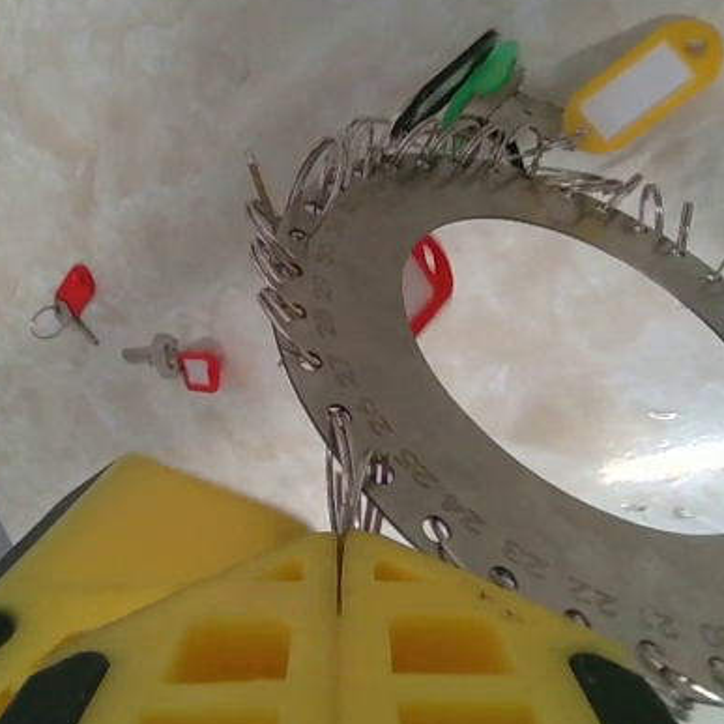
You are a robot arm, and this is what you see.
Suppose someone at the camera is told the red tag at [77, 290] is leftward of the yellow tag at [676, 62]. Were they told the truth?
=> yes
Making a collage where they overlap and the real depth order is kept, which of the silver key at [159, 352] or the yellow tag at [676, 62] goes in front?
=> the yellow tag
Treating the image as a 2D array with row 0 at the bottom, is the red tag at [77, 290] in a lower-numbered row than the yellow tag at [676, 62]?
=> yes
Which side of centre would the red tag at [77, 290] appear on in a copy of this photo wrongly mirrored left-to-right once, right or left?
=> right
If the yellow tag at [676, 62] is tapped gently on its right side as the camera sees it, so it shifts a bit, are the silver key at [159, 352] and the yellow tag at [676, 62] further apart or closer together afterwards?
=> closer together
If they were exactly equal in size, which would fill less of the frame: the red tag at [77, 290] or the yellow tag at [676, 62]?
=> the red tag
